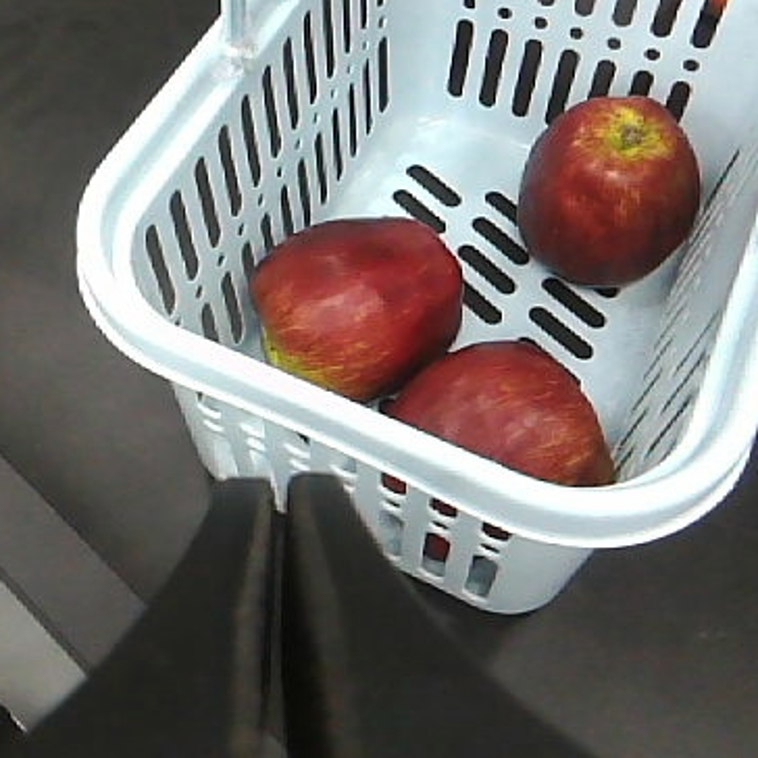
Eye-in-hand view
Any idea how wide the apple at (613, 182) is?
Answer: 74 millimeters.
